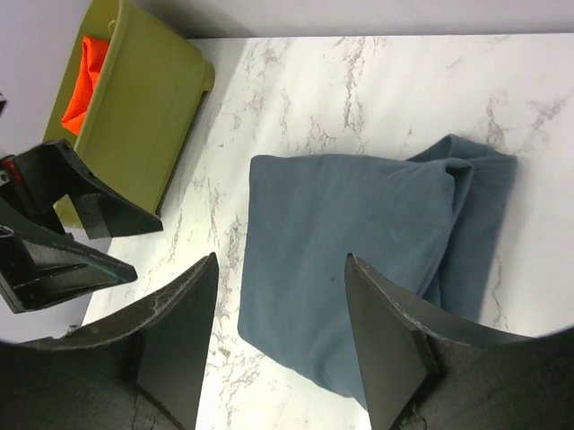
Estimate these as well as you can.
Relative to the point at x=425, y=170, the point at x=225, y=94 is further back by 12.9 inches.
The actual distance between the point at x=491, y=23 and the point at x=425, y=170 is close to 5.9 inches.
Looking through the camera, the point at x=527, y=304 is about 9.1 inches away.
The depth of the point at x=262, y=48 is 20.2 inches.
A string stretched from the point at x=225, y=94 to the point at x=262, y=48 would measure 3.7 inches.
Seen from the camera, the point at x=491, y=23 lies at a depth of 10.9 inches.
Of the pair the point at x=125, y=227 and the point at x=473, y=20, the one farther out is the point at x=125, y=227.
